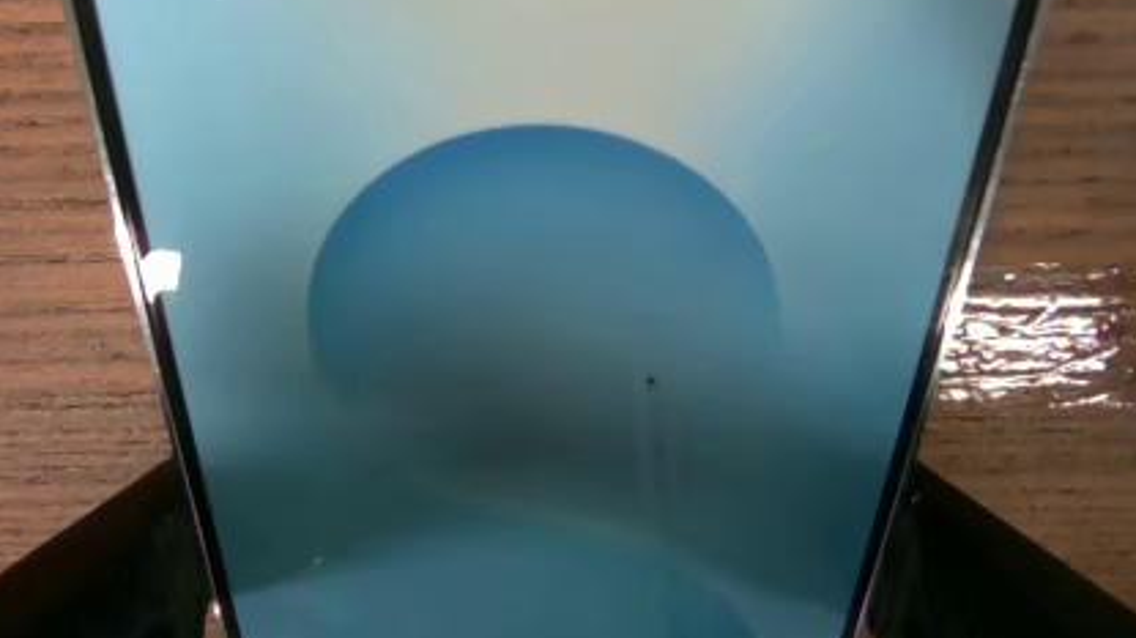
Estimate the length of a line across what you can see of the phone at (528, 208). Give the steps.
Physical size ≈ 7.1 cm
Endpoints: (116, 208), (984, 208)
Size in pixels = 984 - 116 = 868 px
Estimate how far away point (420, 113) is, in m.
0.07
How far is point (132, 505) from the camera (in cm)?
7.9
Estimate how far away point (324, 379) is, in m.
0.08
